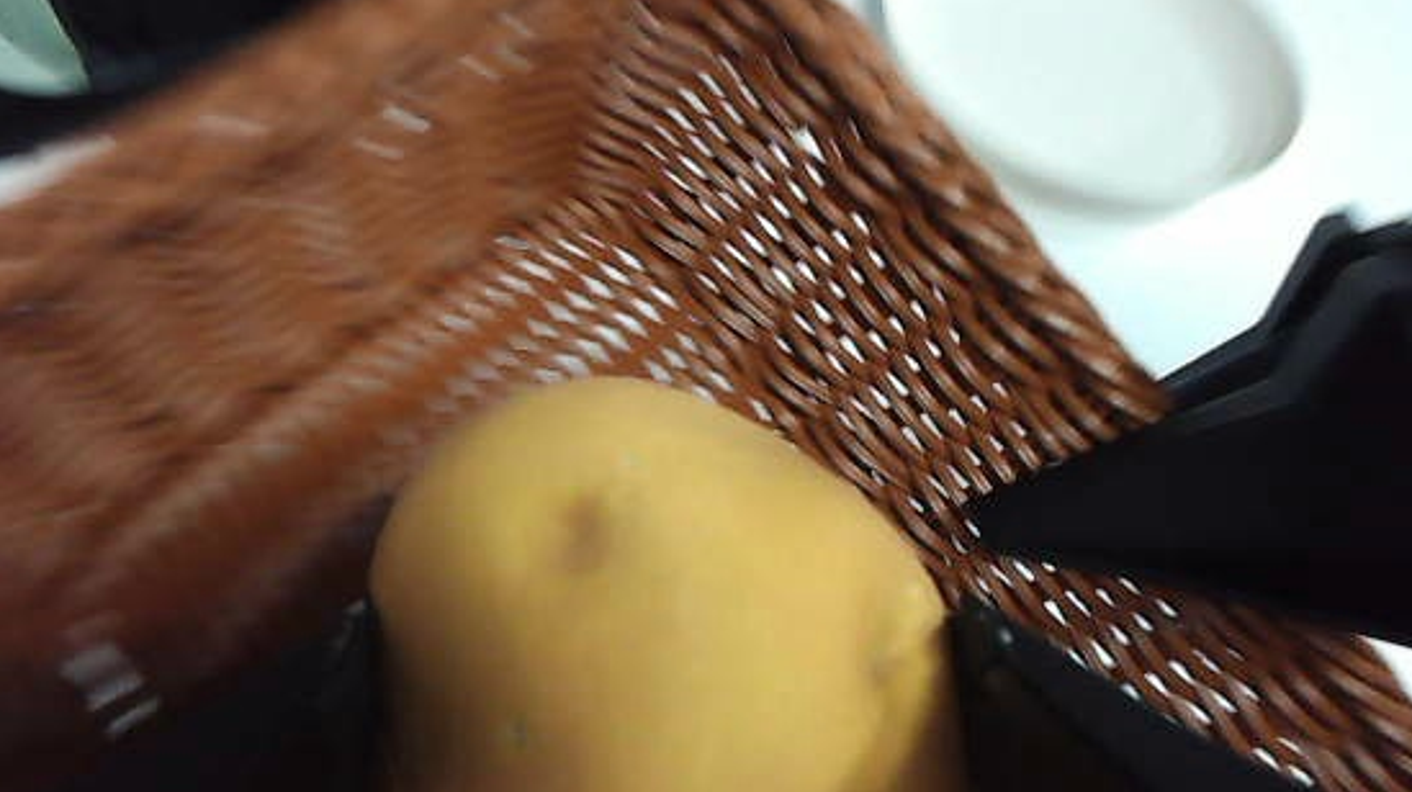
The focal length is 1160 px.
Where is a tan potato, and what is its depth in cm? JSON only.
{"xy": [664, 687], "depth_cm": 10.8}
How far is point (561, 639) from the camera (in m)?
0.111
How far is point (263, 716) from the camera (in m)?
0.102
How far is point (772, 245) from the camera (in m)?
0.272
